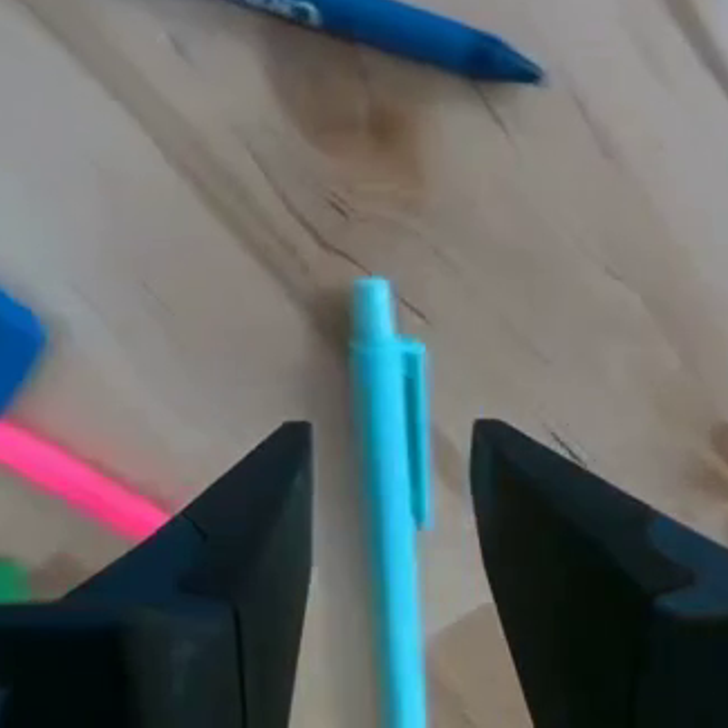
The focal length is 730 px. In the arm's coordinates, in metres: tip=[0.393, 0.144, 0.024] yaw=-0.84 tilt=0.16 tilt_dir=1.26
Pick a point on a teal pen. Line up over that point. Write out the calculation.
Teal pen: pixel (390, 357)
Spot straight below the gripper: (401, 399)
Gap right in the image ≈ -0.002 m
Gap up in the image ≈ 0.008 m
Image right, in the arm's axes = (cos(yaw), sin(yaw)) = (cos(-0.84), sin(-0.84)) = (0.667, -0.745)
Image up, in the arm's axes = (-sin(yaw), cos(yaw)) = (0.745, 0.667)
Move = gap right × image right + gap up × image up = -0.002 × (0.667, -0.745) + 0.008 × (0.745, 0.667) = (0.005, 0.007) m
New position = tip + move = (0.393, 0.144) + (0.005, 0.007) = (0.398, 0.151) m
Distance to move = √(0.005² + 0.007²) = 0.009 m
Already lined up (within 0.02 m)? 0.009 < 0.02, so yes
